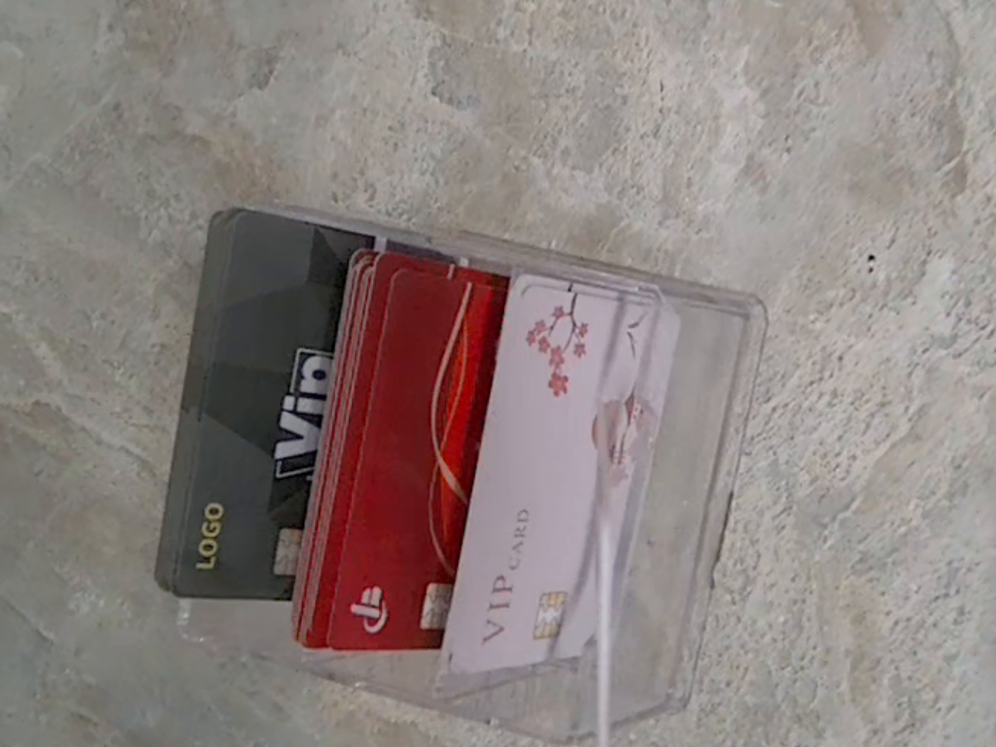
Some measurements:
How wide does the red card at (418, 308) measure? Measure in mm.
36 millimetres

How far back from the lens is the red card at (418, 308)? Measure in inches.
9.3 inches

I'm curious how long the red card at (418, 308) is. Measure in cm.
8.7 centimetres

